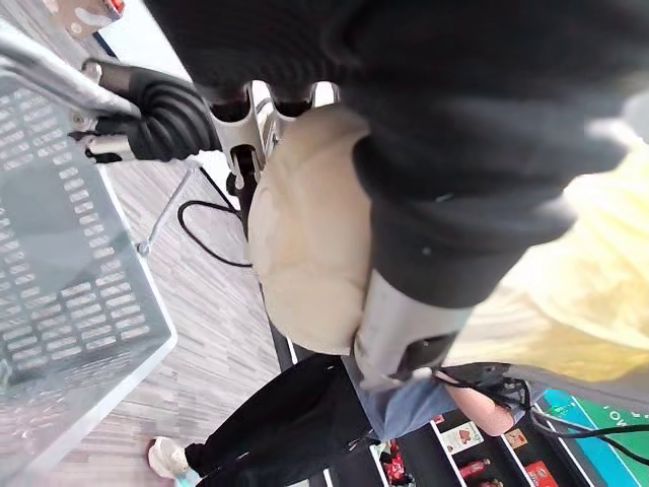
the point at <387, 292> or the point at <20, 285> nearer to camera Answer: the point at <387, 292>
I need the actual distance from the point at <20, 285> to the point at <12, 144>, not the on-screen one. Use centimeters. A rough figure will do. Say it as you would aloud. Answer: thirteen centimetres
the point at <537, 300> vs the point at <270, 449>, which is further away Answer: the point at <270, 449>
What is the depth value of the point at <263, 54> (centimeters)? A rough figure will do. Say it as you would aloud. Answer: six centimetres
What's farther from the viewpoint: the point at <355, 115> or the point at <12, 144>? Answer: the point at <12, 144>
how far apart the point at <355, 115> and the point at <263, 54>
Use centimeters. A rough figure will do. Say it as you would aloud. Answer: three centimetres
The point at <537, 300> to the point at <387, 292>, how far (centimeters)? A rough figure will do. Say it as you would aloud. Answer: five centimetres
